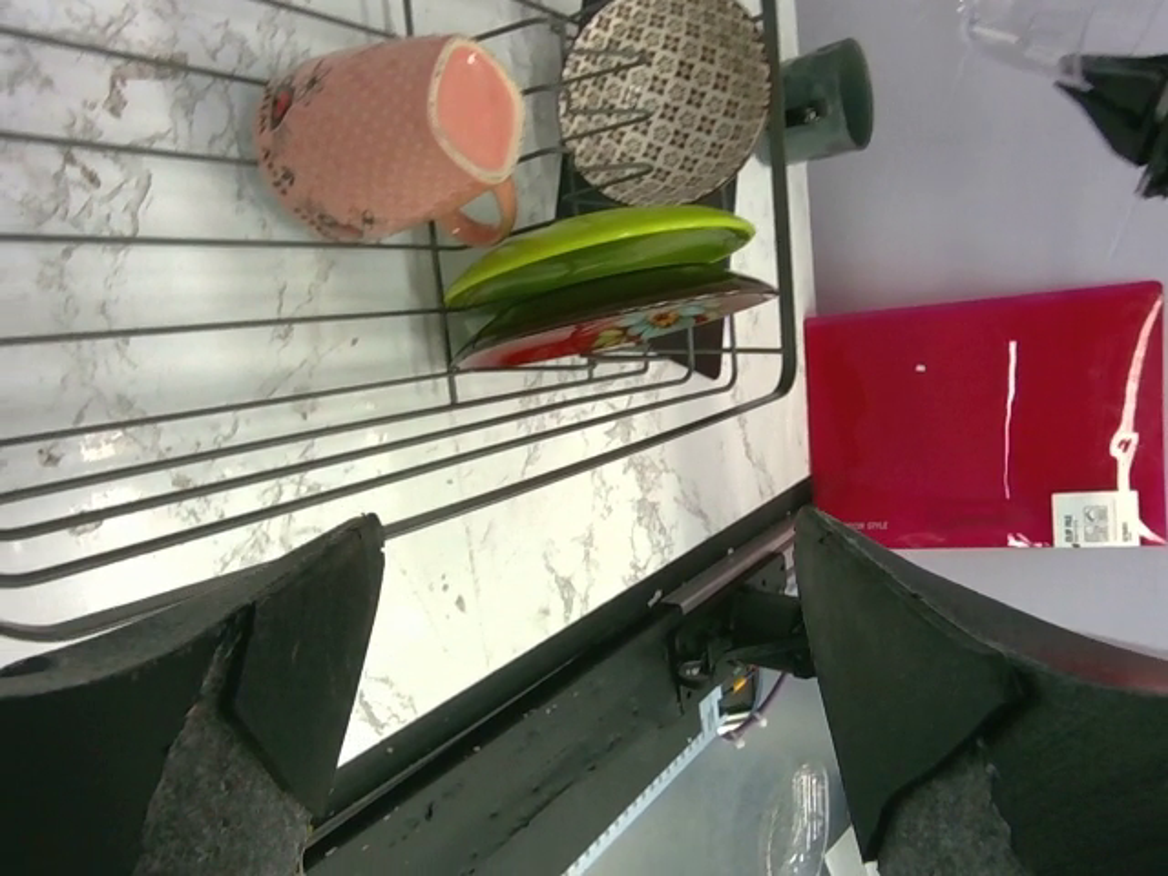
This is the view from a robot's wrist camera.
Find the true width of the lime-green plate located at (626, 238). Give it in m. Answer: approximately 0.024 m
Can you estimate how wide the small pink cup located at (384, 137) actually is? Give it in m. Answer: approximately 0.069 m
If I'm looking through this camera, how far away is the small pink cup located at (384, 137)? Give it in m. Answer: approximately 0.230 m
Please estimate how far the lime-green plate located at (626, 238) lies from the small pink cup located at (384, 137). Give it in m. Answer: approximately 0.095 m
